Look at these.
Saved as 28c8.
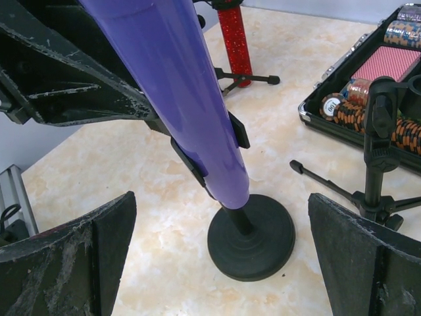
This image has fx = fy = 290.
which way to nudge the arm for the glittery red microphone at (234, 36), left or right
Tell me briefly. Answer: I'm going with right.
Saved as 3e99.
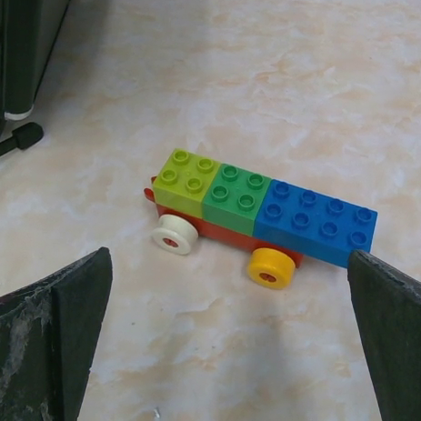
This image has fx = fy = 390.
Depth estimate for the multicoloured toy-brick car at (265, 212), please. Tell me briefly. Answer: 21.8 cm from the camera.
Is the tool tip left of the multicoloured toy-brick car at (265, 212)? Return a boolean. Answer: true
